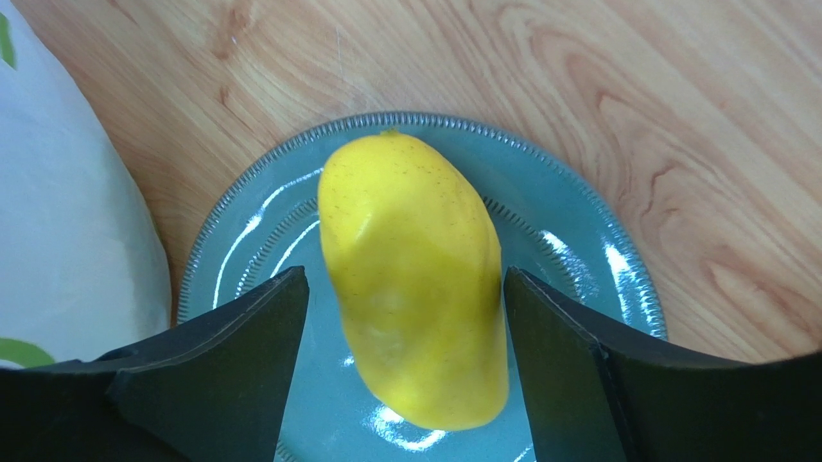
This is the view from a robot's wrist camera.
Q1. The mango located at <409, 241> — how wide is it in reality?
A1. Close to 6.0 centimetres.

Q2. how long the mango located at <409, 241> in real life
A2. 11.6 centimetres or so.

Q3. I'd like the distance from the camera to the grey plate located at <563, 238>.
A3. About 16.6 centimetres from the camera.

